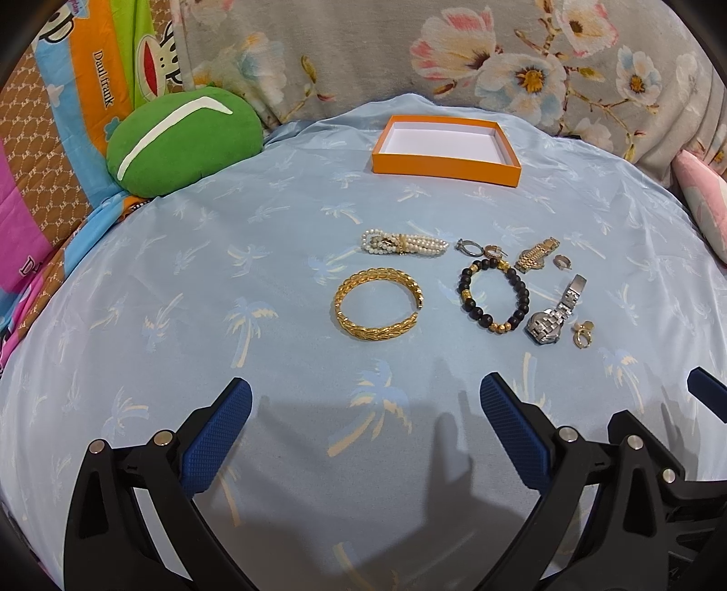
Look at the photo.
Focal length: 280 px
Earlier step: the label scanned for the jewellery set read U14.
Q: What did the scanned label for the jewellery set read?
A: The scanned label read U14.
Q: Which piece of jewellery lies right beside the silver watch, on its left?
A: The black beaded bracelet lies just to the left of the silver watch.
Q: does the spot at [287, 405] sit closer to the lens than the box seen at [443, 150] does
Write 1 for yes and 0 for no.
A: 1
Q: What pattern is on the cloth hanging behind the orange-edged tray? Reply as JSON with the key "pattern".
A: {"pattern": "floral"}
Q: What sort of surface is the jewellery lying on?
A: A bed-like surface with a light blue-grey sheet
